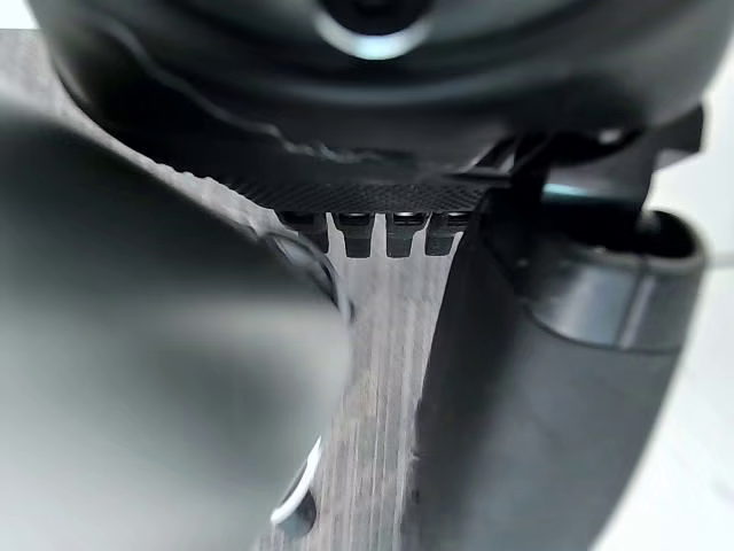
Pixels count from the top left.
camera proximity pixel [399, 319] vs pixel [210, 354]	pixel [210, 354]
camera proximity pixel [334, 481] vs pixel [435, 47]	pixel [435, 47]
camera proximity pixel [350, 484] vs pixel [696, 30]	pixel [696, 30]
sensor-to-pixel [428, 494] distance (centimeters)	7.1
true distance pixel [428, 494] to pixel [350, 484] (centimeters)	59.4
